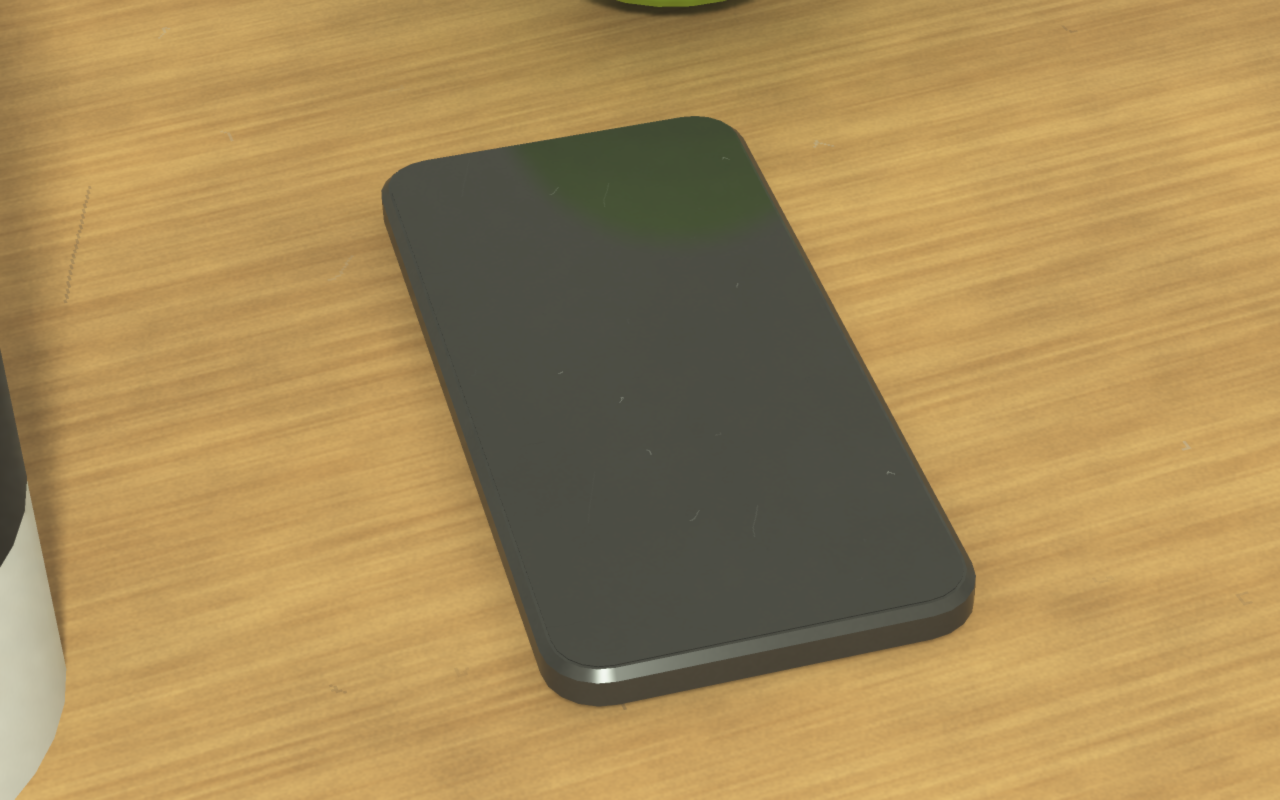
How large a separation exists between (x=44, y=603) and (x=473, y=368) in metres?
0.10

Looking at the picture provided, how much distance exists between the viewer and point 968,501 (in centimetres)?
48.3

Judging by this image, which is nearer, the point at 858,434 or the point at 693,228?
the point at 858,434

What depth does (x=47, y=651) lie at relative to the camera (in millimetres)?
440

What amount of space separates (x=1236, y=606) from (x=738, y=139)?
14.7 cm

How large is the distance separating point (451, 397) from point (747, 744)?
9.2 cm

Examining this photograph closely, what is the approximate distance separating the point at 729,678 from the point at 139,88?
0.21 meters

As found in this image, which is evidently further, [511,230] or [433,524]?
[511,230]

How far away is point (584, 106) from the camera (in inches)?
22.84

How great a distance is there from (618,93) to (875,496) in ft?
0.47

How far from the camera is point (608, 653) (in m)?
0.45

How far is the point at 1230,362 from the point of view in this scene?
1.675 ft

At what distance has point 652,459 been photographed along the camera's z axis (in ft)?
1.58

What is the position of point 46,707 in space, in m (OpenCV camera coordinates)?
(-0.091, 0.047, 0.440)

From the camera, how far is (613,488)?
1.559 ft

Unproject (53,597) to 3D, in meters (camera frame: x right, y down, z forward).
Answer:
(-0.096, 0.032, 0.470)

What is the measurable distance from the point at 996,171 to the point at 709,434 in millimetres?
106

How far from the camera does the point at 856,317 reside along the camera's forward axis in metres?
0.52

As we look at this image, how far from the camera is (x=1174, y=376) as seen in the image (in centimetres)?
50.8

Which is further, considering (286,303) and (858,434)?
(286,303)

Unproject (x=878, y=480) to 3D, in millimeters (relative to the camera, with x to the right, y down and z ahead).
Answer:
(39, 13, 475)
